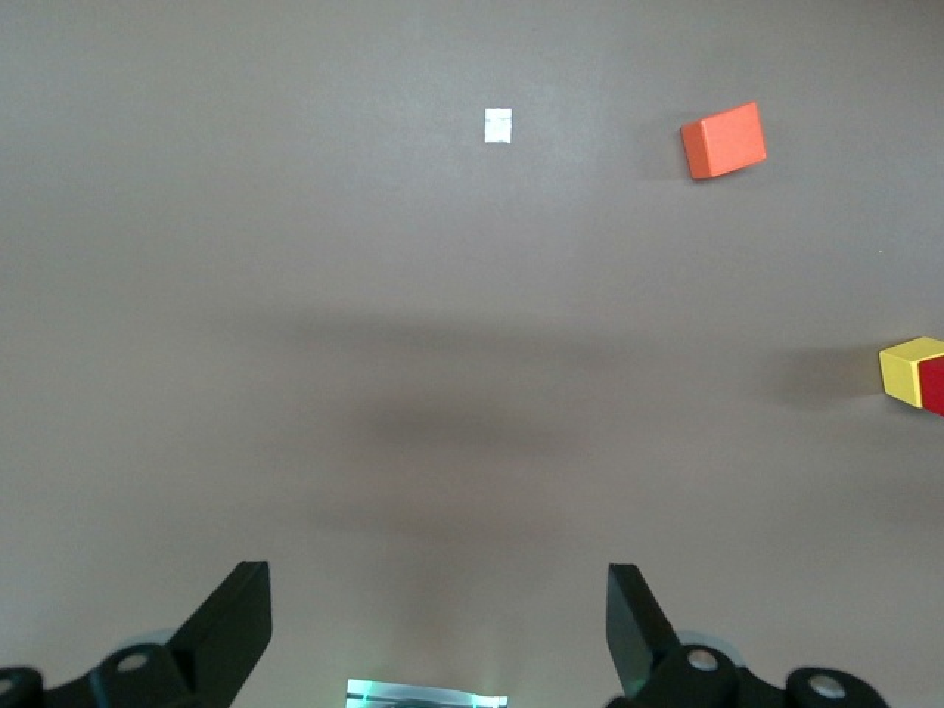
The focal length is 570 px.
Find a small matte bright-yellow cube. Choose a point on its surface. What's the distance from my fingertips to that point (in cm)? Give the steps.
Where the fingertips would meet: at (440, 576), depth ≈ 16.4 cm
Small matte bright-yellow cube: at (900, 360), depth ≈ 55.6 cm
Forward = object depth - fingertip depth = 55.6 - 16.4 = 39.2 cm
Right of the fingertips ≈ 42.6 cm
Down from the fingertips ≈ -6.2 cm
Total distance = √(forward² + right² + down²) = √(39.2² + 42.6² + (-6.2)²) = 58.2 cm
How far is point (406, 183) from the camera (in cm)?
54.1
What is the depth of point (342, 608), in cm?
65.5
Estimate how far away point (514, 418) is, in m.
0.599
